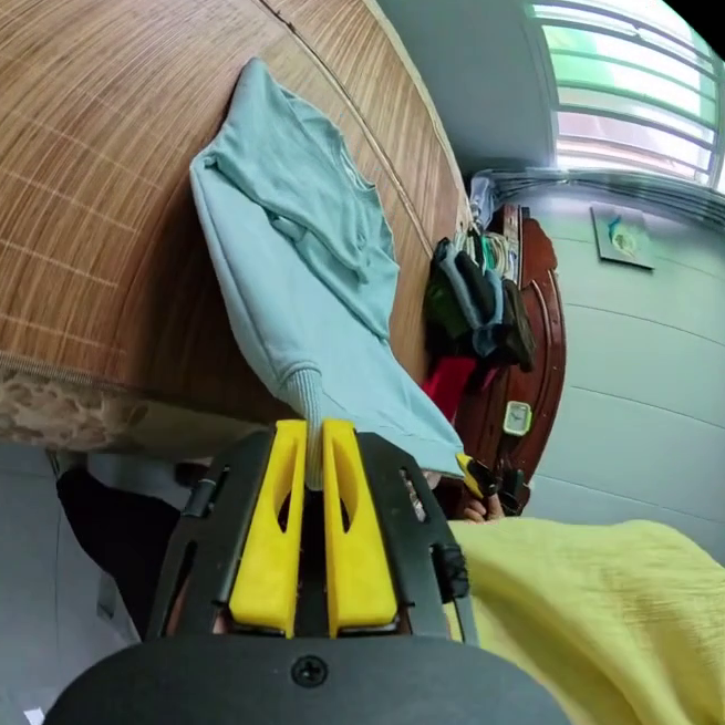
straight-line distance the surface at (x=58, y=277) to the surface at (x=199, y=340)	187 mm
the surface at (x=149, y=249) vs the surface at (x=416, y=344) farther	the surface at (x=416, y=344)
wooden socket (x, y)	wooden socket not found
